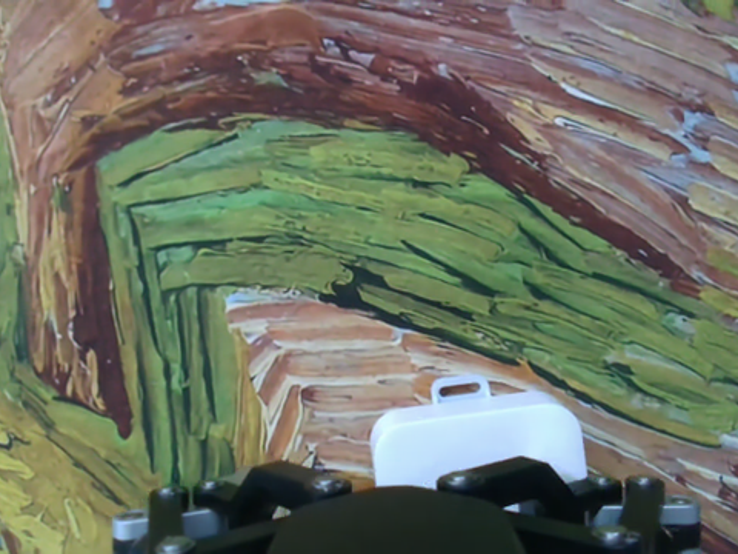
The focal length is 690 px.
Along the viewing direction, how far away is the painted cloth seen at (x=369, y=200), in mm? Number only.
251

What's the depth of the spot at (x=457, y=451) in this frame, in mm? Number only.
224

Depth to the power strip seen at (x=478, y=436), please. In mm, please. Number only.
225

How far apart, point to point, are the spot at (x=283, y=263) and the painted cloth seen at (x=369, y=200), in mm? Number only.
40

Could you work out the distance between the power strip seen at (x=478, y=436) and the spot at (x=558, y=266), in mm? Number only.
74

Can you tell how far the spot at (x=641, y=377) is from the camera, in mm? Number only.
256

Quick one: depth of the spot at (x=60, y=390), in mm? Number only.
252

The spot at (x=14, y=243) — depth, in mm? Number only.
249

